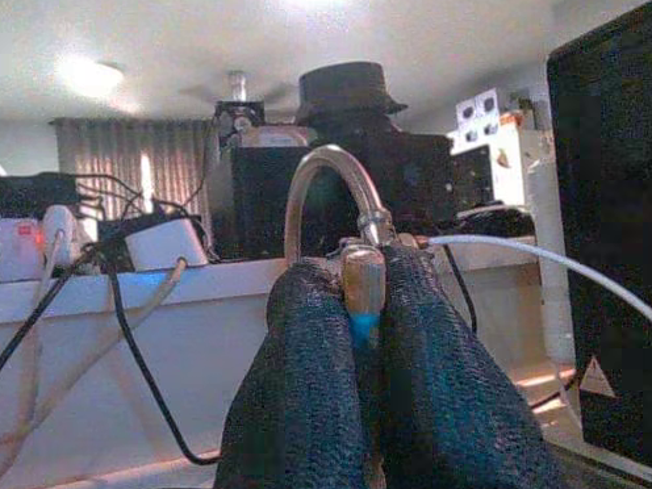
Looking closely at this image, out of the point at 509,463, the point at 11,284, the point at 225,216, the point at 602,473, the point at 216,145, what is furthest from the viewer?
the point at 216,145

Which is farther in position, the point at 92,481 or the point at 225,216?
the point at 225,216

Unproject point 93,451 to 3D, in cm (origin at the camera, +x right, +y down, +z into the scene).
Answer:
(-21.6, 19.3, 48.3)

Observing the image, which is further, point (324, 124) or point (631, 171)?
point (324, 124)

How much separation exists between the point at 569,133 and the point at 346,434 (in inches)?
23.31

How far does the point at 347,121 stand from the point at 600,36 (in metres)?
0.328

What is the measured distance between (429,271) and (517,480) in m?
0.037

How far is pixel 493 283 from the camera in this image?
68.8 centimetres

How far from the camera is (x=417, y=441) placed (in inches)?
2.45

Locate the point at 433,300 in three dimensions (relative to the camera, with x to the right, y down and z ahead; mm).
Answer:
(16, 8, 78)

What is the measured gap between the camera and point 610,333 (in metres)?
0.550

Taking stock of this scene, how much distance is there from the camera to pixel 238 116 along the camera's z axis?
0.800 m

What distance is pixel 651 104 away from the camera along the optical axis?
0.481 m

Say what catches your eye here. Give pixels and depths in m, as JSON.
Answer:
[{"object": "chopsticks", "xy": [362, 288], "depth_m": 0.077}]

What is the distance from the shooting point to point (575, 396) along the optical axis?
2.085ft

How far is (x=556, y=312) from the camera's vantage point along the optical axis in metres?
0.620

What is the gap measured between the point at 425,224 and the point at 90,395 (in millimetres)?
439

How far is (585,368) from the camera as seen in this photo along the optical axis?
581mm
